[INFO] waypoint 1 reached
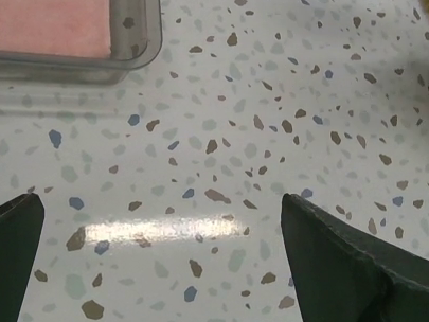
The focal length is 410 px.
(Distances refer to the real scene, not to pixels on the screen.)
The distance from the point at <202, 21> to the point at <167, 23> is 5.0 centimeters.
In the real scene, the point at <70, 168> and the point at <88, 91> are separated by 9.3 centimeters, point to point.
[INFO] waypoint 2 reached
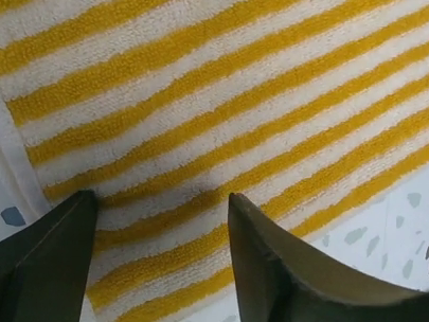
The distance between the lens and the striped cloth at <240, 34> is 15.7 centimeters.
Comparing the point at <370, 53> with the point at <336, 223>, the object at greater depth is the point at <336, 223>.
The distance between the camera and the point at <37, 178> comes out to 14.1 centimeters.
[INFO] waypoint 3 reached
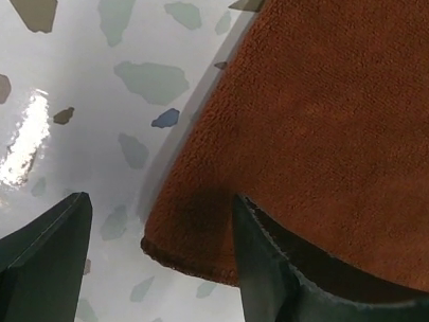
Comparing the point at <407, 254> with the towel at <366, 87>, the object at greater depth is the point at <407, 254>.
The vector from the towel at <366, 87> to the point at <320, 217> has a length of 5.5 centimeters.
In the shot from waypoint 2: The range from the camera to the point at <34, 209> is 14.5 centimeters.
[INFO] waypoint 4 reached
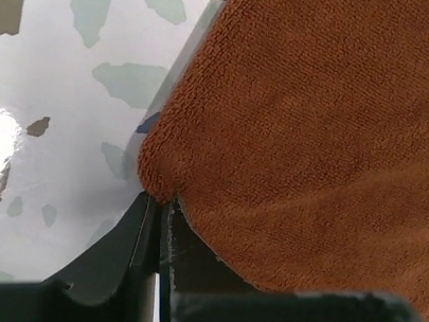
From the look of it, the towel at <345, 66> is 14.7 centimeters from the camera.
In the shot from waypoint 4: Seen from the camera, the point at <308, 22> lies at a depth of 13.8 centimeters.
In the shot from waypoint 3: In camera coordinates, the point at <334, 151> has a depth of 16.6 centimeters.
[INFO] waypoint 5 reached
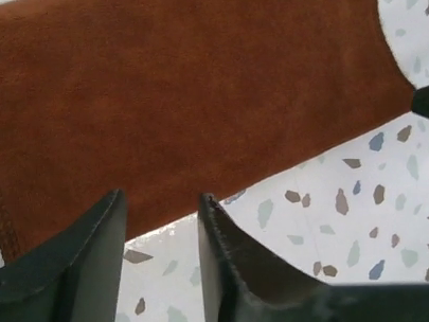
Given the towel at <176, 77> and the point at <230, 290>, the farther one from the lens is the towel at <176, 77>.
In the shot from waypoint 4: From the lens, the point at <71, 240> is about 15.0 centimeters away.
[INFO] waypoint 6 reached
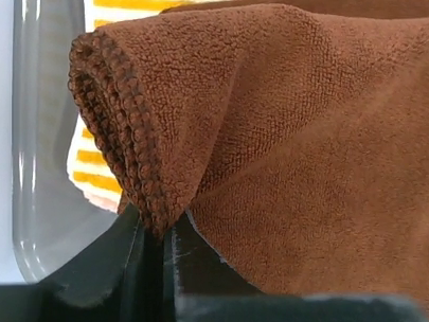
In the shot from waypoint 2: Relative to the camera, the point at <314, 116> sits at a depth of 19.3 centimeters.
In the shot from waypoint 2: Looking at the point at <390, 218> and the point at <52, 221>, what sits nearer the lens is the point at <52, 221>.
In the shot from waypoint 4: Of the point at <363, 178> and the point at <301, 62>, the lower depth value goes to the point at <301, 62>.
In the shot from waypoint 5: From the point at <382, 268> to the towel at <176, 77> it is 23.1 centimeters.
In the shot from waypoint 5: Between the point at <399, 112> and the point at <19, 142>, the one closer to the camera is the point at <19, 142>.
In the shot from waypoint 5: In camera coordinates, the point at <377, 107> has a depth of 32.4 centimeters.
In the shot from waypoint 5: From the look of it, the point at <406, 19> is 35.4 centimeters from the camera.
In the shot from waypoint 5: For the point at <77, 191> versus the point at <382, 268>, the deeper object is the point at <382, 268>.
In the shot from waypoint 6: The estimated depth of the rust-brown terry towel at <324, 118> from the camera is 15.5 centimeters.
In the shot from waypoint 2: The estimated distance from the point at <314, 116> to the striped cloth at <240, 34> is 5.8 centimeters.
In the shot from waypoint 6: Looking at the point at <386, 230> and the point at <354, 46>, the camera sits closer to the point at <354, 46>.
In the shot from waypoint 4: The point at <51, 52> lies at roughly 12.3 centimeters from the camera.
